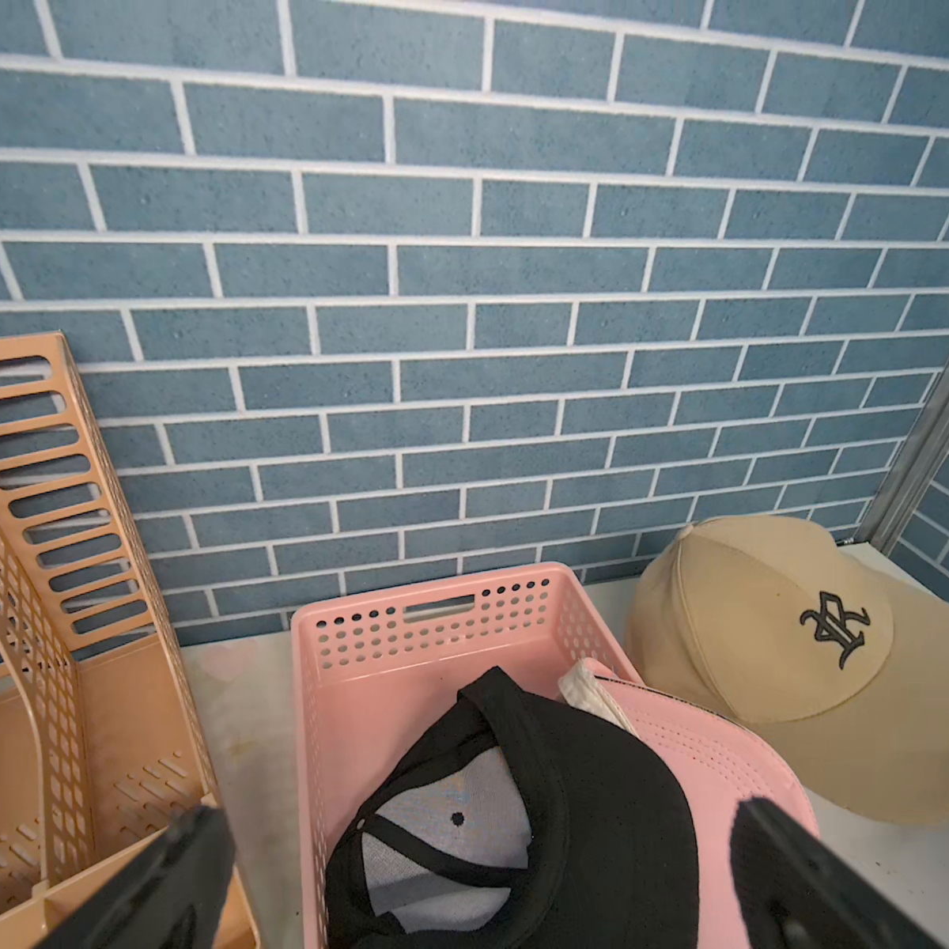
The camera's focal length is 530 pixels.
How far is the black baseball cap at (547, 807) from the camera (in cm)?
35.9
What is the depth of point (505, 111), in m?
0.362
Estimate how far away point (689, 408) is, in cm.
54.2
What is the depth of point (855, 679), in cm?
36.2
